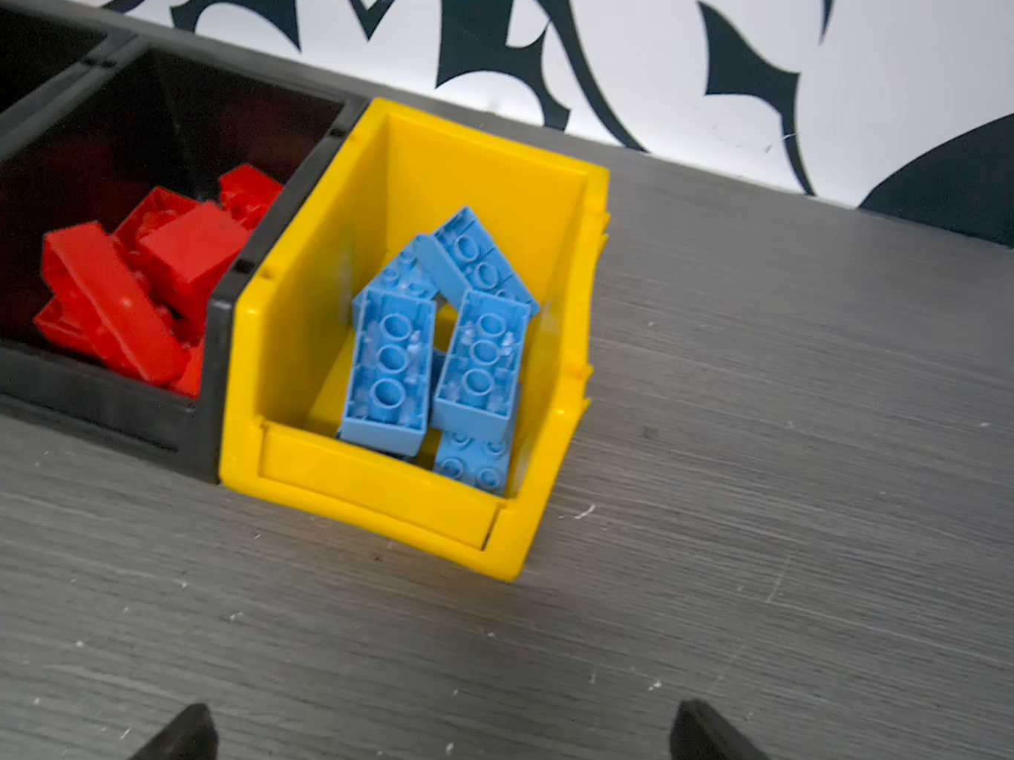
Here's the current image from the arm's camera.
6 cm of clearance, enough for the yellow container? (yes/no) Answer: no
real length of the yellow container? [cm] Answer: 18.3
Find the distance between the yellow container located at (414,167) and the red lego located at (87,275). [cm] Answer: 15.2
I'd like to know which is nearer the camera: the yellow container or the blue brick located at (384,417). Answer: blue brick
